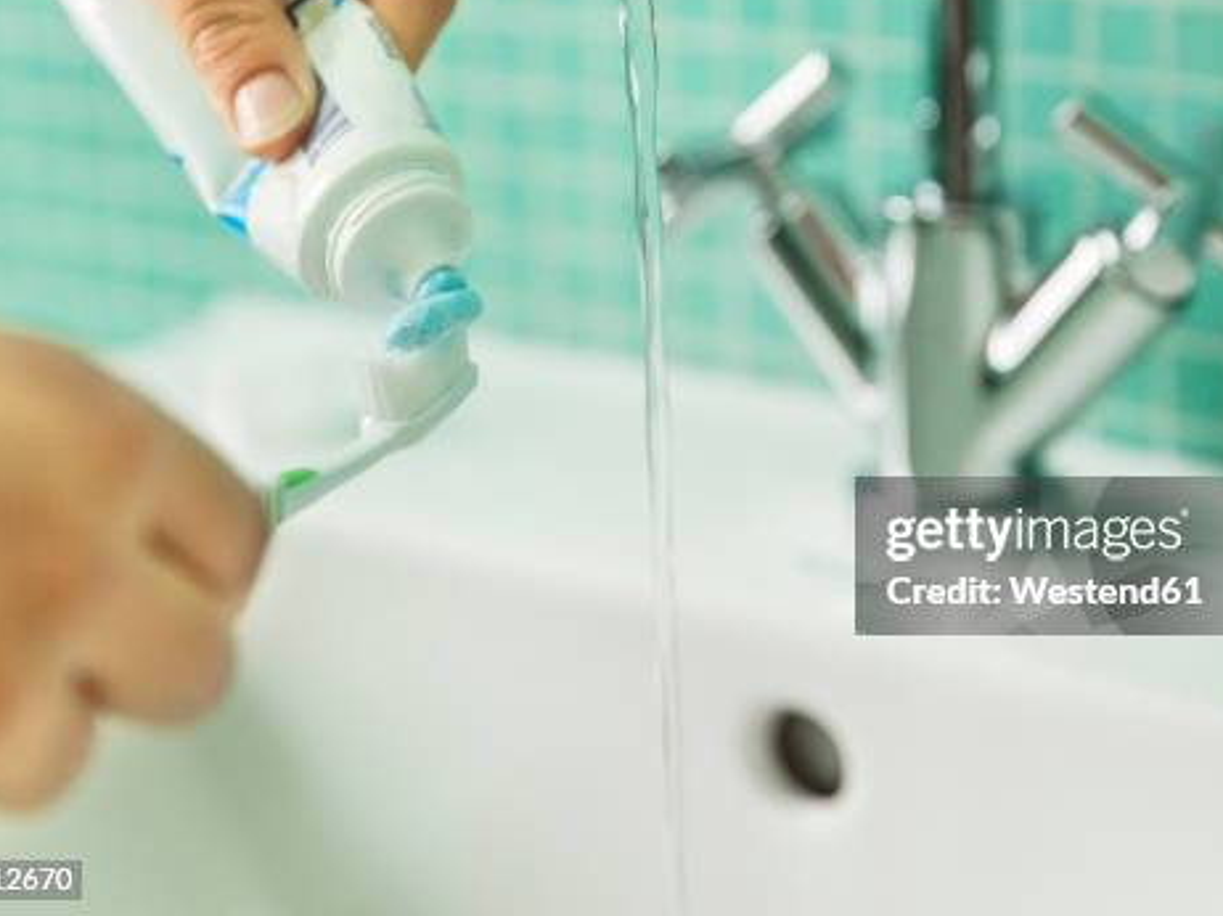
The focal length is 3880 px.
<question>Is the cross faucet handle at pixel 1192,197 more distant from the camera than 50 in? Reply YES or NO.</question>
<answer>NO</answer>
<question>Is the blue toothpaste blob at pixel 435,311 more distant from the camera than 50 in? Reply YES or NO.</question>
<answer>NO</answer>
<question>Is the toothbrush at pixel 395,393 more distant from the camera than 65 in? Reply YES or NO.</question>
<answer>NO</answer>
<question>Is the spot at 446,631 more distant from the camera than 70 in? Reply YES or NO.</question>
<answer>NO</answer>
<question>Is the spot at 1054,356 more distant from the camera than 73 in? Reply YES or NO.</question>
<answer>NO</answer>
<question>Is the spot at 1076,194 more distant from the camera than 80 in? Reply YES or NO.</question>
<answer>NO</answer>
